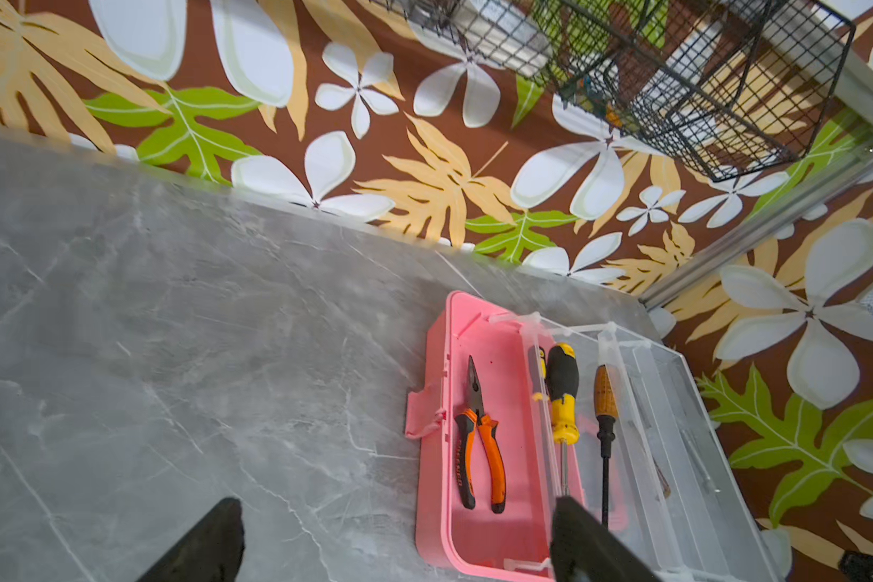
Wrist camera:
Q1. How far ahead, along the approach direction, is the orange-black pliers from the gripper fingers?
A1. Around 25.6 centimeters to go.

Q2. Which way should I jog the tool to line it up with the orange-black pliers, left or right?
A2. Right, that's it.

